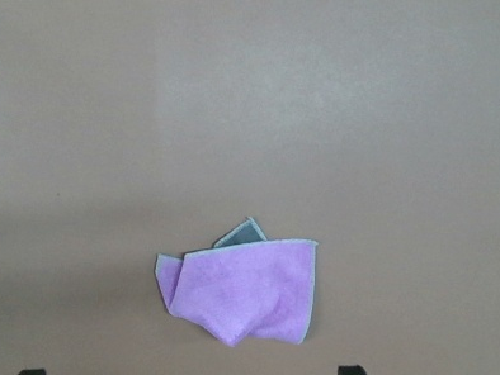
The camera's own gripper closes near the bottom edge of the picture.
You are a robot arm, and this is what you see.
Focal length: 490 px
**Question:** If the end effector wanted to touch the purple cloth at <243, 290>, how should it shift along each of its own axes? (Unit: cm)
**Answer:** In the gripper's own frame, the offset from the fingertips to the purple cloth at <243, 290> is 3.4 cm right, 11.0 cm down and 43.4 cm forward.

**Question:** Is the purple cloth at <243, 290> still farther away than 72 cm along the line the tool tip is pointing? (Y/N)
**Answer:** N

